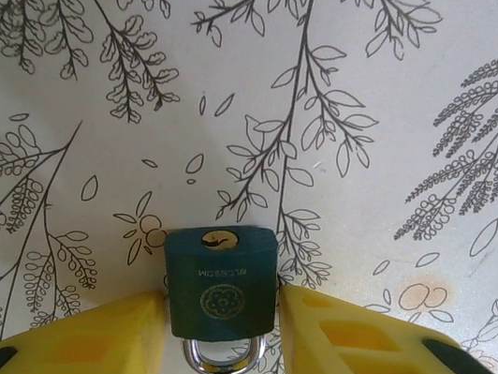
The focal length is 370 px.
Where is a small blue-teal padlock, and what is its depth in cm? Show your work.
Pixel: (222, 274)
Edges: (169, 301), (274, 301)
Span in the image = 274 − 169 = 105 px
True span ≈ 2.4 cm
Distance from the camera = focal length × true span ÷ span in the image = 370 × 2.4 ÷ 105 = 8.5 cm
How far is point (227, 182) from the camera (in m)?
0.081
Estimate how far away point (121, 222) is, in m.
0.083
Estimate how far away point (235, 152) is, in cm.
7.9
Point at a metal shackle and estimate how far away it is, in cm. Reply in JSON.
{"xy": [210, 367], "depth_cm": 9.4}
